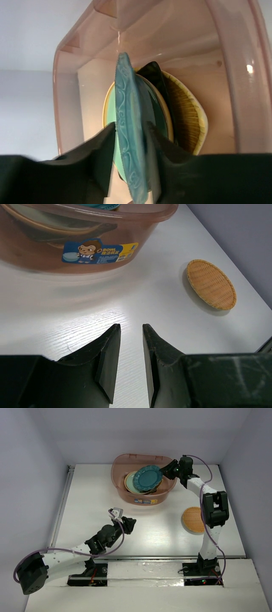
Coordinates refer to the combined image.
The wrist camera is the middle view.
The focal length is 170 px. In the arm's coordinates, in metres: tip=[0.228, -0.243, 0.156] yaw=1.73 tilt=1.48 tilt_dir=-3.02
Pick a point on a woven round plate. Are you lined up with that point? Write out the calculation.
Woven round plate: pixel (211, 283)
Where the gripper would land, going straight down: (97, 366)
Error right in the picture ≈ 0.307 m
Error up in the picture ≈ 0.269 m
Picture right, in the arm's axes = (cos(yaw), sin(yaw)) = (cos(1.73), sin(1.73)) = (-0.159, 0.987)
Picture up, in the arm's axes = (-sin(yaw), cos(yaw)) = (-0.987, -0.159)
Move = error right · picture right + error up · picture up = 0.307 · (-0.159, 0.987) + 0.269 · (-0.987, -0.159) = (-0.314, 0.260) m
New position = tip + move = (0.228, -0.243) + (-0.314, 0.260) = (-0.086, 0.017) m
Length of the move = √((-0.314)² + 0.260²) = 0.408 m
Lined up (within 0.02 m)? 0.408 ≥ 0.02, so no
